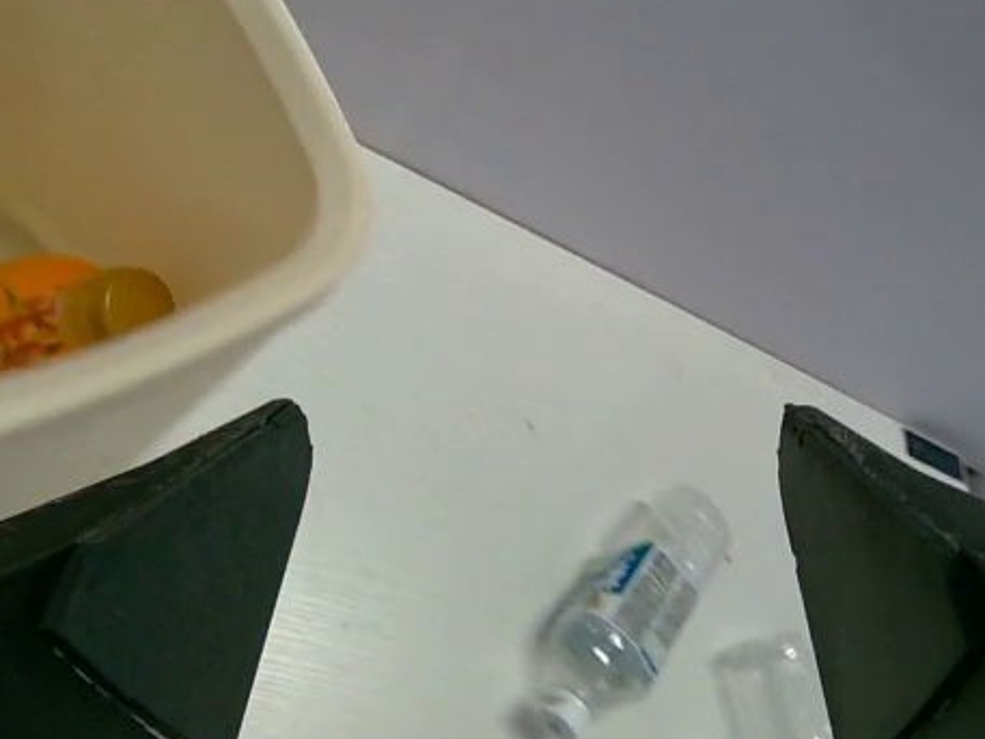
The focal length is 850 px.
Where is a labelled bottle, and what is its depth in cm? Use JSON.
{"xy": [613, 630], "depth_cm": 52.0}
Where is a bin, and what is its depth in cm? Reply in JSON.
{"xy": [115, 102], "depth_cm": 33.1}
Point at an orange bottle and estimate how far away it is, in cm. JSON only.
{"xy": [5, 317], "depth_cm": 37.8}
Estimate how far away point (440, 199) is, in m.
0.65
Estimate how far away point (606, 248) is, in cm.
70.6
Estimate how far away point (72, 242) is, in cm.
42.1
